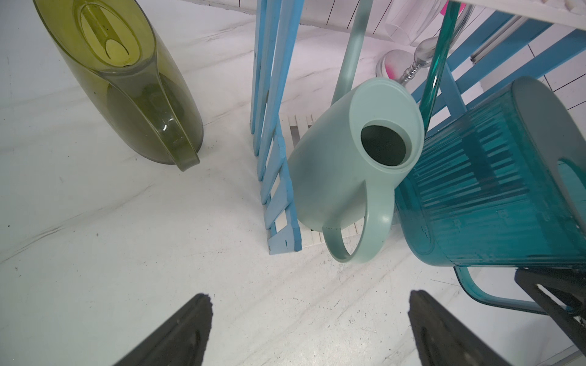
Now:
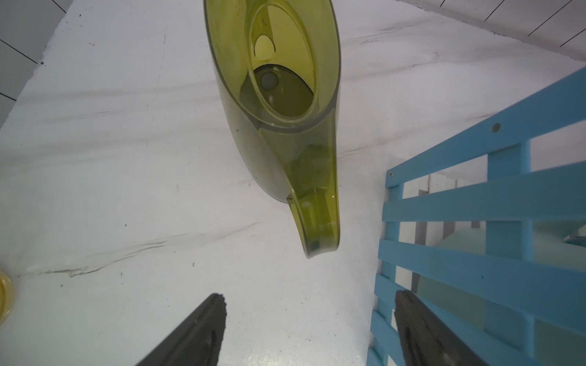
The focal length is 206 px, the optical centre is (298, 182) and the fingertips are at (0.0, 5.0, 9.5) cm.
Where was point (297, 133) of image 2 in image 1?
[133, 75]
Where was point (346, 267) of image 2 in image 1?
[236, 193]
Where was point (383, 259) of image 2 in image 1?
[263, 180]
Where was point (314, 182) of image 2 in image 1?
[158, 109]
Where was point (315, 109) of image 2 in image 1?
[142, 59]
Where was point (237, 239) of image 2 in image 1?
[136, 203]
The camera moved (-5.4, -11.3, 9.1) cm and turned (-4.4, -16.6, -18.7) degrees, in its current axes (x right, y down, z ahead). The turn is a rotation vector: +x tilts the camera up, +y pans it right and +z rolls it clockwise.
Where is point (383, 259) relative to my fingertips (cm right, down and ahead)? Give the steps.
Same point in image 1: (263, 180)
Lens distortion: small
Without the rotation = (263, 180) rotated by (4.4, 16.6, 18.7) degrees = (327, 163)
Disparity in y = 163 - 259 = -96 px
Pixels from centre = 163 - 182 = -19 px
Depth = (focal length * move down - pixels from centre * move ahead) / disparity = (206 * (-11.3) - (-19) * 9.1) / (-96) = (-2327.8 - (-172.9)) / (-96) = -2154.9 / (-96) = 22.4 cm
Right of the camera ≈ 9.3 cm
Down from the camera ≈ 7.9 cm
Offset = (right, down, depth) - fingertips = (9.3, 7.9, 22.4) - (0.0, 5.0, 9.5) = (9.3, 2.9, 12.9) cm
Between the fingers? no
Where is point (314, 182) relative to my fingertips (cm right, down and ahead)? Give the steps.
Same point in image 1: (158, 109)
Lens distortion: small
Without the rotation = (158, 109) rotated by (4.4, 16.6, 18.7) degrees = (258, 72)
Disparity in y = 72 - 182 = -110 px
Pixels from centre = 72 - 182 = -110 px
Depth = (focal length * move down - pixels from centre * move ahead) / disparity = (206 * (-11.3) - (-110) * 9.1) / (-110) = (-2327.8 - (-1001)) / (-110) = -1326.8 / (-110) = 12.1 cm
Right of the camera = (x - centre x) * depth / focal length = (314 - 298) * 12.1 / 206 = 0.9 cm
Down from the camera = (y - centre y) * depth / focal length = (182 - 182) * 12.1 / 206 = 0.0 cm
Offset = (right, down, depth) - fingertips = (0.9, 0.0, 12.1) - (0.0, 5.0, 9.5) = (0.9, -5.0, 2.6) cm
Between the fingers? no
